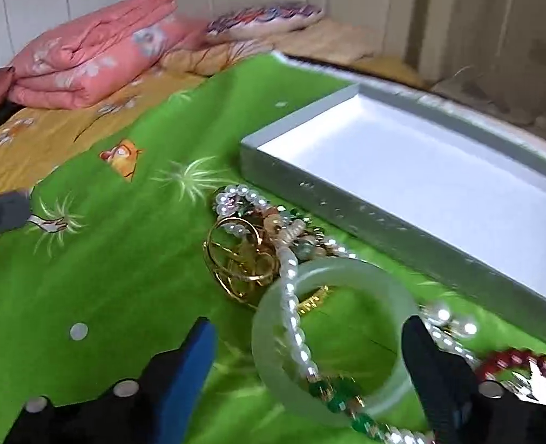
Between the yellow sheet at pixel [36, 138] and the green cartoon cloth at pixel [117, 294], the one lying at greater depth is the yellow sheet.
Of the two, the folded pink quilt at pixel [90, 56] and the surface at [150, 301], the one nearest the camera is the surface at [150, 301].
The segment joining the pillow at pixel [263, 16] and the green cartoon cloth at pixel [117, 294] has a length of 90.4 centimeters.
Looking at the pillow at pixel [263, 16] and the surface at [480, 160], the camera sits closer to the surface at [480, 160].
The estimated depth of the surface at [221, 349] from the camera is 15.4 centimeters.
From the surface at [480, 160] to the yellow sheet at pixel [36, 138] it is 102.9 centimeters.
